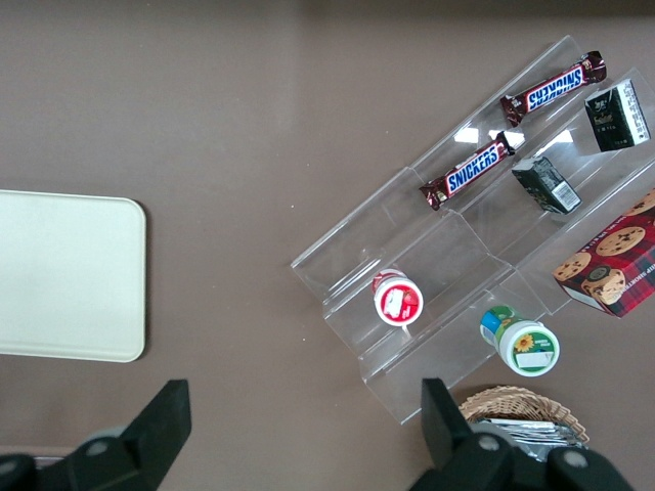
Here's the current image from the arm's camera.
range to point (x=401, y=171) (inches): 23.3
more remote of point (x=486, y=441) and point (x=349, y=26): point (x=349, y=26)
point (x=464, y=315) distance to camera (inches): 19.8
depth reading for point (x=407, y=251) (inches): 23.6
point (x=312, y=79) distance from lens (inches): 22.9
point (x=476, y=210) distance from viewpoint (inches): 23.3
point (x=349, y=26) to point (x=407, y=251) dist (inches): 13.0
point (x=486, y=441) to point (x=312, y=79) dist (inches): 22.1
